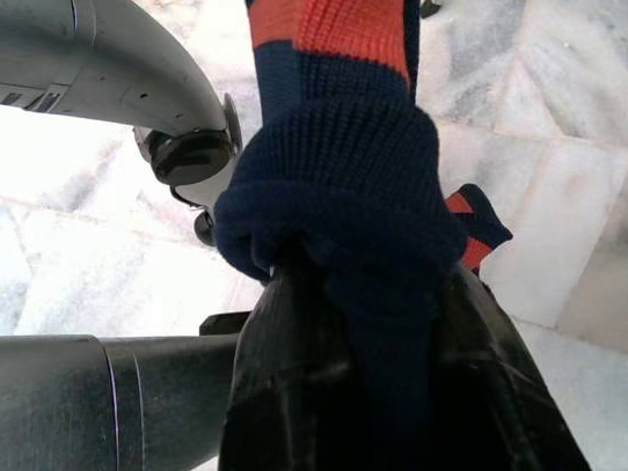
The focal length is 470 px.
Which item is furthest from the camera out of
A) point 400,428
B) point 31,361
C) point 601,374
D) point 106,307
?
point 106,307

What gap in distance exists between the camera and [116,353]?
0.242 m

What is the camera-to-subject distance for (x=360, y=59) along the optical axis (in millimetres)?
65

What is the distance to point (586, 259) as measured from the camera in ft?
2.335

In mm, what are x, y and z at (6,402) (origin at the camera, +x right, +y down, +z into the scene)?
(-125, 68, 196)

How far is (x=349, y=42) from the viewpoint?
65mm

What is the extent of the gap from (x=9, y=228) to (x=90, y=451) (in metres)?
0.911

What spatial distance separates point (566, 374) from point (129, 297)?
2.414 feet

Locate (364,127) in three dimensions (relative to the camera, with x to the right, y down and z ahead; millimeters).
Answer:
(7, -14, 60)

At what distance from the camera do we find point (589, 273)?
0.707m

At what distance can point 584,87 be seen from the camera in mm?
772

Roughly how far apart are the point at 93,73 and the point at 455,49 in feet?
2.331

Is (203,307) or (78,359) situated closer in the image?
(78,359)

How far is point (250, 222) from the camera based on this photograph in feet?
0.223

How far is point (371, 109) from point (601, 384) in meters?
0.778

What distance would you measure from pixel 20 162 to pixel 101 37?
0.854 metres

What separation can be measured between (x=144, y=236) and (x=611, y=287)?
79.4 cm

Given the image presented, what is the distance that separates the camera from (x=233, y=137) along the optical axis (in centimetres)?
46.8

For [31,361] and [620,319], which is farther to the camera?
[620,319]

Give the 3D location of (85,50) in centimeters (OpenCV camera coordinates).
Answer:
(-13.6, -11.1, 27.9)

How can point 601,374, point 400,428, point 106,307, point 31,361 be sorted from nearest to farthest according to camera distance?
1. point 400,428
2. point 31,361
3. point 601,374
4. point 106,307

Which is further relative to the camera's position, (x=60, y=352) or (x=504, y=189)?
(x=504, y=189)

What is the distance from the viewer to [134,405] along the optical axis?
0.764 ft
